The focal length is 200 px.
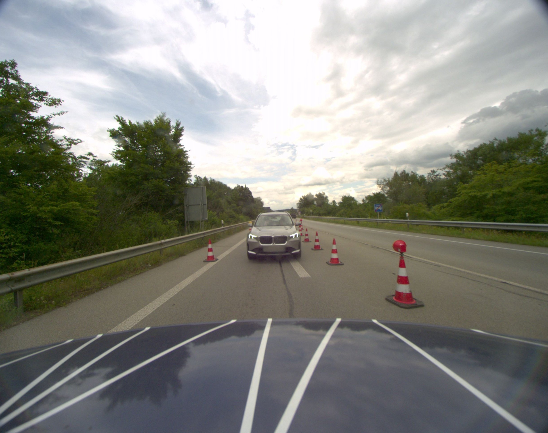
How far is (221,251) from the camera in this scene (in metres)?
9.43

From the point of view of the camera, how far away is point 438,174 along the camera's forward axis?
60.9 meters

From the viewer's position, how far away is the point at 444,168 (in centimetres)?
6424

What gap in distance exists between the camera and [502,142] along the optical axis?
52.2 meters

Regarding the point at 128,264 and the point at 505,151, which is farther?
the point at 505,151

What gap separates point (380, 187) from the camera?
1877 inches

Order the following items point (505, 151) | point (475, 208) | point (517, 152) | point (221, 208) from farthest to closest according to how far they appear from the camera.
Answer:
point (505, 151) > point (221, 208) > point (517, 152) > point (475, 208)

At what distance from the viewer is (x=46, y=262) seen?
18.5 ft

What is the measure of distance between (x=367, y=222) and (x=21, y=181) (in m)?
25.5

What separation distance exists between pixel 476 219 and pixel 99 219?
22.6m

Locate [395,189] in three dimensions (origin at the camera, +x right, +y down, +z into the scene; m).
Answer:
(25.90, -5.75, 43.92)

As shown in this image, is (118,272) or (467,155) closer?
(118,272)

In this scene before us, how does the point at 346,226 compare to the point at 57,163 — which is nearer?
the point at 57,163

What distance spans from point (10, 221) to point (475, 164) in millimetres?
84794

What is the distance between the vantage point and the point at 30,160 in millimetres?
5900

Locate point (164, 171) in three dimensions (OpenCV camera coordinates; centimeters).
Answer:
(-710, -290, 1295)

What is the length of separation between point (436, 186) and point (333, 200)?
30766 mm

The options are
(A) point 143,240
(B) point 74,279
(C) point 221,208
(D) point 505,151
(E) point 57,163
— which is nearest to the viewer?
(B) point 74,279

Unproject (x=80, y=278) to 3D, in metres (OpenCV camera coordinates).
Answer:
(-4.11, 1.31, 4.24)

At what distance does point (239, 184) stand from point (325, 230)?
3522cm

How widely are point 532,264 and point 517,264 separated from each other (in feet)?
1.36

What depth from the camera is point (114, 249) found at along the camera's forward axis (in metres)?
8.50

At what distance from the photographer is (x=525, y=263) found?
19.6ft
